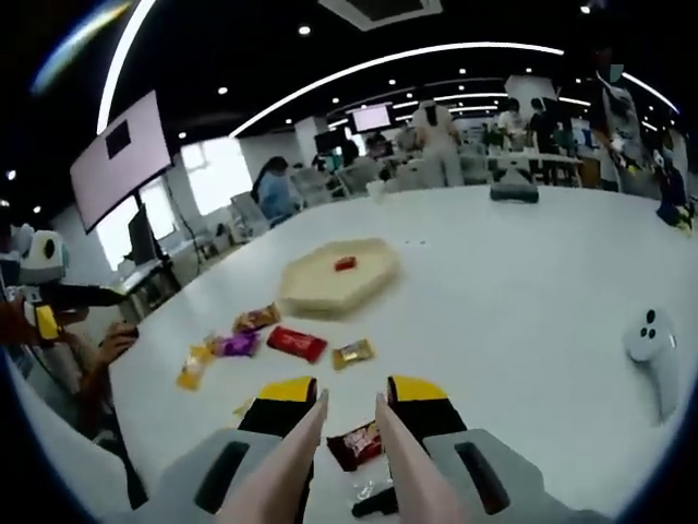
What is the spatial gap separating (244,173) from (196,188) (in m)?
1.364

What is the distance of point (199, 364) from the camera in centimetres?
26.1

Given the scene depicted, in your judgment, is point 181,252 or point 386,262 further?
point 181,252

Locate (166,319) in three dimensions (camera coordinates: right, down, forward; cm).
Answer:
(-49.6, 12.9, 45.4)

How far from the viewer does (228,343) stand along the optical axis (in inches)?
11.16

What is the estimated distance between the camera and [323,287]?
1.273 ft

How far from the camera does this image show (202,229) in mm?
4097

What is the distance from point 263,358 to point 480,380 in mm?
252

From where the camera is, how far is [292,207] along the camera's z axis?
6.725 feet

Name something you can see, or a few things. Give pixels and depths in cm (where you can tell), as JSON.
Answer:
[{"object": "white controller", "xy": [652, 338]}, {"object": "beige hexagonal container", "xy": [327, 288], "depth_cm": 38.2}, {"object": "dark red wrapped candy", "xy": [358, 442], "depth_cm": 14.0}]

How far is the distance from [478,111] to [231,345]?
705.4 cm

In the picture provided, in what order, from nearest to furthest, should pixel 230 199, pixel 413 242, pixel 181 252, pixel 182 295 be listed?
pixel 413 242, pixel 182 295, pixel 181 252, pixel 230 199

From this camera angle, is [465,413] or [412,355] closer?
[465,413]

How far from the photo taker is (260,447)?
0.158ft

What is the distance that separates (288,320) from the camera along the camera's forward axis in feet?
1.097

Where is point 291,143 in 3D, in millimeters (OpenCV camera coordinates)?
(-1810, -3739, 5899)

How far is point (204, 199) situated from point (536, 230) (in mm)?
5405

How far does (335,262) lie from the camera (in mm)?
461
